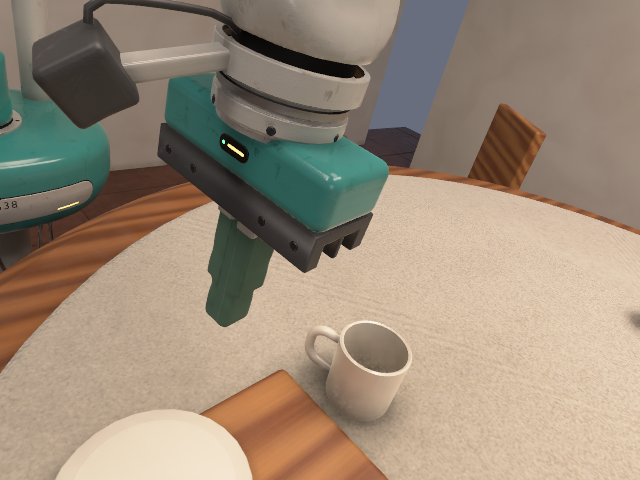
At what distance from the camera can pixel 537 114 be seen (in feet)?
8.981

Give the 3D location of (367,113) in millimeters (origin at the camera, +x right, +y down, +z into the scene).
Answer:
(390, -1038, 3588)

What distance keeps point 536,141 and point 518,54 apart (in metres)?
1.602

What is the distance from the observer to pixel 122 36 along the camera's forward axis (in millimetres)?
2062

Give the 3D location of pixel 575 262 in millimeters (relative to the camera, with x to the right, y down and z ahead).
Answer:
(526, 46, 901)

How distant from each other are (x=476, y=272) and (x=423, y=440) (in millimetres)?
392

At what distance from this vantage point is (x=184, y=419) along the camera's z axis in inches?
15.15

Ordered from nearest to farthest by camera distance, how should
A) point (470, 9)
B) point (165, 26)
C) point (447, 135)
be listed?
point (165, 26), point (470, 9), point (447, 135)

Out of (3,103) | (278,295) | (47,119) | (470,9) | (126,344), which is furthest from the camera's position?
(470,9)

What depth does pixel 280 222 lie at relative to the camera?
19.2cm

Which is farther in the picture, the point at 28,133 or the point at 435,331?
the point at 28,133

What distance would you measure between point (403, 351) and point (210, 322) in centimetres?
22.9

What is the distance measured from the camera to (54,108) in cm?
78.6

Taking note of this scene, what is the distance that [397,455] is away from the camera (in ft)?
1.411

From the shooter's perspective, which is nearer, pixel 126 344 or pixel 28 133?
pixel 126 344

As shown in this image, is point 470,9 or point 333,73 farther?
point 470,9

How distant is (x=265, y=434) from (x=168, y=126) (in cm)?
29.6

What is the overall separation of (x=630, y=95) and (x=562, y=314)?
2.295 meters

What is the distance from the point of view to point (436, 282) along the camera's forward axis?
0.714m

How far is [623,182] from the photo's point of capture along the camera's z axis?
249.0cm

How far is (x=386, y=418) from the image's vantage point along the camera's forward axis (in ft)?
1.523

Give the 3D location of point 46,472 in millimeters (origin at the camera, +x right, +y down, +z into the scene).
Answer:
(-217, 184, 347)

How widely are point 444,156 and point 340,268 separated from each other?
9.195 feet
